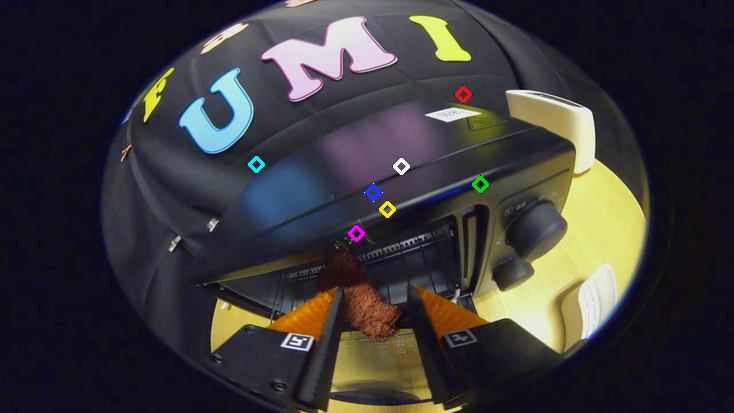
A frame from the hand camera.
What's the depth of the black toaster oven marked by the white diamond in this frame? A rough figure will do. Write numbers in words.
Eighty-six millimetres.

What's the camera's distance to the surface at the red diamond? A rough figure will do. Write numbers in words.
Four hundred fifty millimetres.

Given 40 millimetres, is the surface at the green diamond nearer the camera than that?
No.

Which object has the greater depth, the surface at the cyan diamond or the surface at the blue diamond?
The surface at the cyan diamond.

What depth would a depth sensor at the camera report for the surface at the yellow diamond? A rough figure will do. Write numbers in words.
Sixty-eight millimetres.

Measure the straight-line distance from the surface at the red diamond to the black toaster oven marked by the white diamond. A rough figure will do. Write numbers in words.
Six hundred thirty-nine millimetres.

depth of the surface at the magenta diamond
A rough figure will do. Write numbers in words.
Seventy millimetres.

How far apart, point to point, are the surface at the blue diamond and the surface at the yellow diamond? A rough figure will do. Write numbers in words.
Fifteen millimetres.

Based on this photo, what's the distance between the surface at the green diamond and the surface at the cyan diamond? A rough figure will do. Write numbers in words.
Six hundred sixty-three millimetres.

